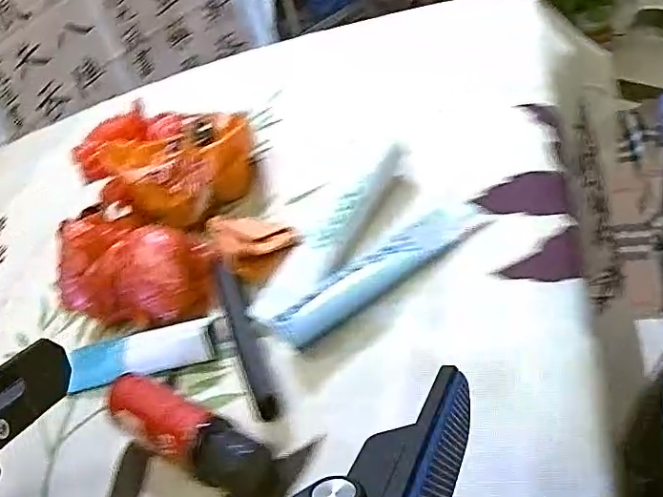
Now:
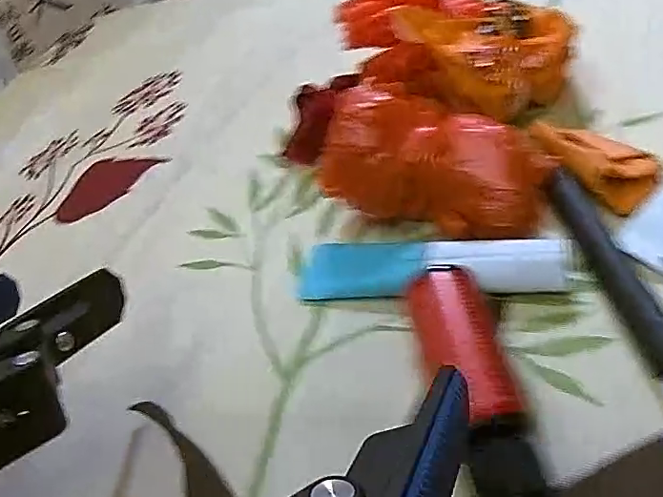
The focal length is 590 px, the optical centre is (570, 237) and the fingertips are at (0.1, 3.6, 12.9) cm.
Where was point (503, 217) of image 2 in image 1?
[171, 307]
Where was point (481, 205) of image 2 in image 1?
[154, 301]
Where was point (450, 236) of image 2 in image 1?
[144, 328]
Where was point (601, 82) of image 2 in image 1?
[280, 168]
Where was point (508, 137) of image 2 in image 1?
[173, 241]
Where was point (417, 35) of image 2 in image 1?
[118, 166]
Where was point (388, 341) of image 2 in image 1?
[108, 418]
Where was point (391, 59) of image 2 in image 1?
[114, 187]
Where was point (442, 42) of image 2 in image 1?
[135, 167]
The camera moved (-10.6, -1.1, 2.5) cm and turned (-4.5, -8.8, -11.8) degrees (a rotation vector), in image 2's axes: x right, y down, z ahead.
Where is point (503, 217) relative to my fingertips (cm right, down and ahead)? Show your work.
Same point in image 1: (171, 307)
Lens distortion: too large to triangulate
Depth ~ 19.0 cm
Right of the camera = (x - centre x) * depth / focal length = (503 - 570) * 19.0 / 590 = -2.2 cm
Down from the camera = (y - centre y) * depth / focal length = (217 - 237) * 19.0 / 590 = -0.6 cm
From the fingertips = (right, down, depth) - fingertips = (-2.2, -0.6, 19.0) - (0.1, 3.6, 12.9) = (-2.3, -4.2, 6.1) cm
Would the fingertips close on that exact spot? no
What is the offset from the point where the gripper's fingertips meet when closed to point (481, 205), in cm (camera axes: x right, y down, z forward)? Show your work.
Same point in image 1: (154, 301)
Lens distortion: too large to triangulate
Depth ~ 19.0 cm
Right of the camera = (x - centre x) * depth / focal length = (481 - 570) * 19.0 / 590 = -2.9 cm
Down from the camera = (y - centre y) * depth / focal length = (205 - 237) * 19.0 / 590 = -1.0 cm
From the fingertips = (right, down, depth) - fingertips = (-2.9, -1.0, 19.0) - (0.1, 3.6, 12.9) = (-3.0, -4.6, 6.1) cm
Would the fingertips close on that exact spot? no
